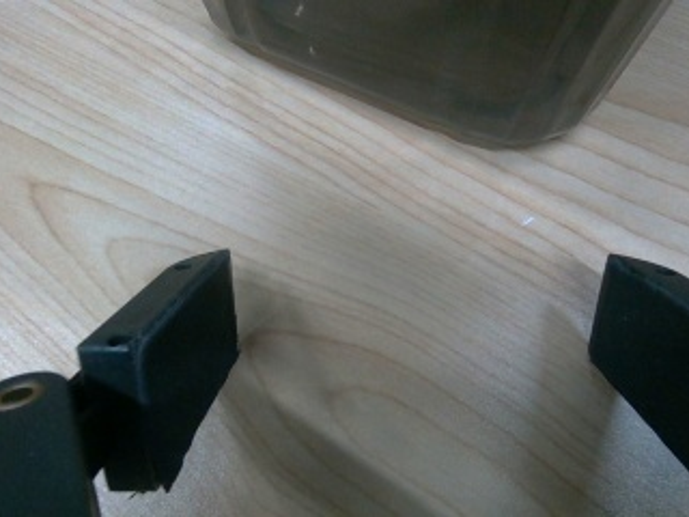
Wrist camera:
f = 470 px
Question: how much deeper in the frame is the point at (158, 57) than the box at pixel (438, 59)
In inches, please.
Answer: 1.5 in

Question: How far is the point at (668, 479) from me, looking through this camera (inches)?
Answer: 3.4 in

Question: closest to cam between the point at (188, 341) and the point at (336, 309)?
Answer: The point at (188, 341)

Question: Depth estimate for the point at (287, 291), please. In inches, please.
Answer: 4.3 in

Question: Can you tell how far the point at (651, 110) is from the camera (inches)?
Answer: 5.1 in

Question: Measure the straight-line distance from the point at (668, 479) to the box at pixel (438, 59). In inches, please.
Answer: 4.0 in

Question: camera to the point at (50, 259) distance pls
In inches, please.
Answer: 4.6 in

